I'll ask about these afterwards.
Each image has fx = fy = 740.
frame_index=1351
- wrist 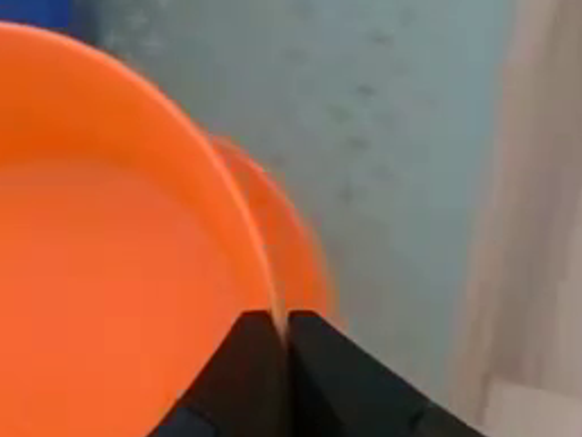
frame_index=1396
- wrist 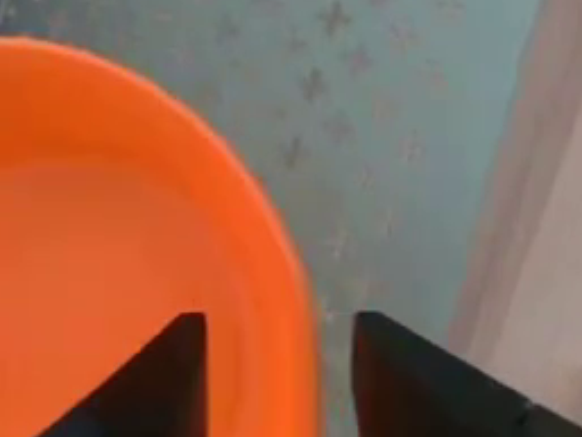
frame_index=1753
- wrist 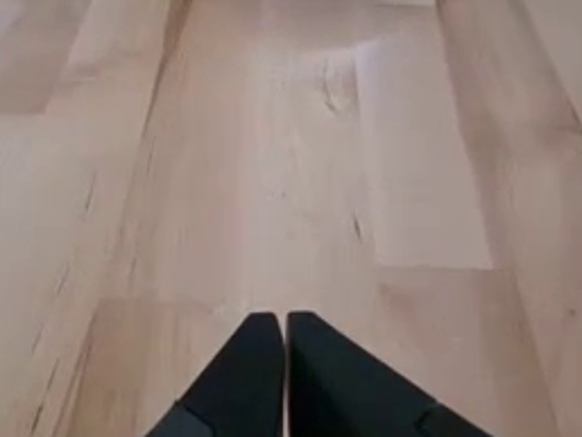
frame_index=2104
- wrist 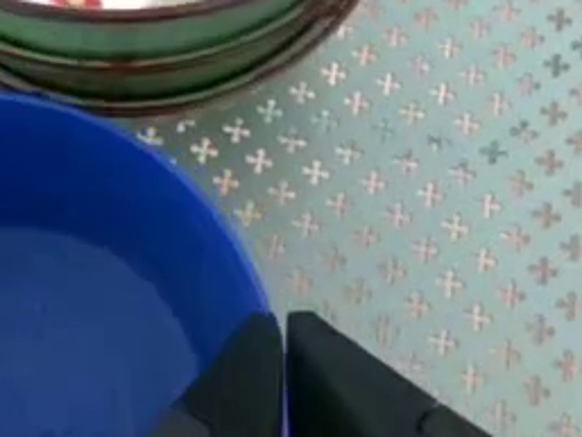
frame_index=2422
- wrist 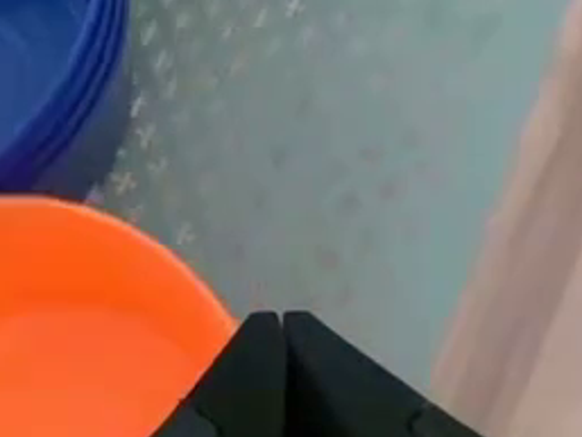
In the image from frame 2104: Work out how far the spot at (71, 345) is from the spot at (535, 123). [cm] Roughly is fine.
14
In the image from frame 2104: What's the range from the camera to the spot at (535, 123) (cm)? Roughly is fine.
21
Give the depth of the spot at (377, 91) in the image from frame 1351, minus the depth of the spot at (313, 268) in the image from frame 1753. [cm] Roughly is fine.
12
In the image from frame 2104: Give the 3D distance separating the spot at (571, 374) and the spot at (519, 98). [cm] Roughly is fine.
8
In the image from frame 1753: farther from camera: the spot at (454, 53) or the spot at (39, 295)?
spot at (454, 53)
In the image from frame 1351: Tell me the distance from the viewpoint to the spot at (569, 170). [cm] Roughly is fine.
35
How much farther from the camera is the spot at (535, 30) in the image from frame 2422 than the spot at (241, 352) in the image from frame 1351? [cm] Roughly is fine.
29
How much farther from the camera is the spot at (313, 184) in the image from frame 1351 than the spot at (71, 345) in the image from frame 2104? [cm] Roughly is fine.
21
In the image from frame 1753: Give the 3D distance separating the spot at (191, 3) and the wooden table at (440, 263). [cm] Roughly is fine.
21
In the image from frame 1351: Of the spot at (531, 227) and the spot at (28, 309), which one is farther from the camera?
spot at (531, 227)
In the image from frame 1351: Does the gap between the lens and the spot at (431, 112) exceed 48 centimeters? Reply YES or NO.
NO
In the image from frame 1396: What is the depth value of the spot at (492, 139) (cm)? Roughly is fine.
31
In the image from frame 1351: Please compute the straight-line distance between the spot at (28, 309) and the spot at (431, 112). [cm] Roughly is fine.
26
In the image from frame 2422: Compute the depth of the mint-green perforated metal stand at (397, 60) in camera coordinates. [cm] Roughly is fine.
38
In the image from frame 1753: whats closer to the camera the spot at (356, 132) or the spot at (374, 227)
spot at (374, 227)
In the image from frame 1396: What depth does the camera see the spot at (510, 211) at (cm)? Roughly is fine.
31
